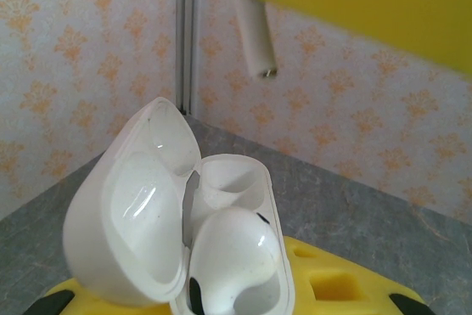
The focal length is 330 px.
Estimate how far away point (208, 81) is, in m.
0.779
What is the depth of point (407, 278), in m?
0.471
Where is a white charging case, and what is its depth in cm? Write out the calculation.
Location: (126, 253)
Endpoints: (92, 170), (293, 306)
Size in the image = √((293 − 92)² + (306 − 170)²) = 243 px
Actual size ≈ 4.1 cm
Distance from the camera = focal length × actual size / size in the image = 330 × 4.1 / 243 = 5.6 cm
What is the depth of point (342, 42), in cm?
59.2
